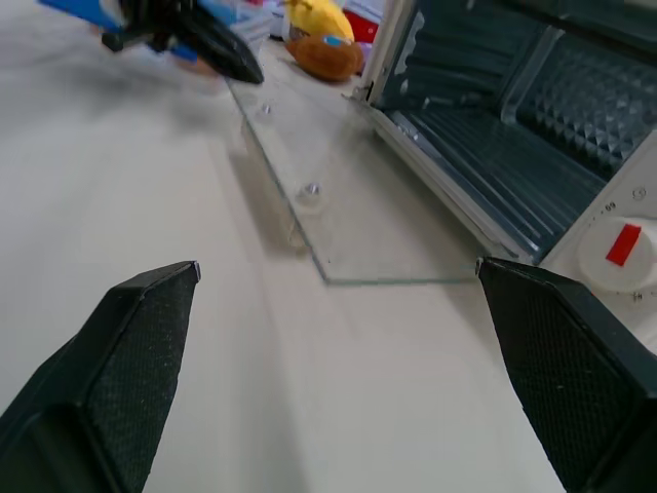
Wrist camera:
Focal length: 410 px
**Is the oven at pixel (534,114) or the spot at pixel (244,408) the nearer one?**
The spot at pixel (244,408)

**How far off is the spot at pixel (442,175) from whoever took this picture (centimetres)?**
32.3 cm

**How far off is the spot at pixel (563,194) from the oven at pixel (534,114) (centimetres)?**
15.1 cm

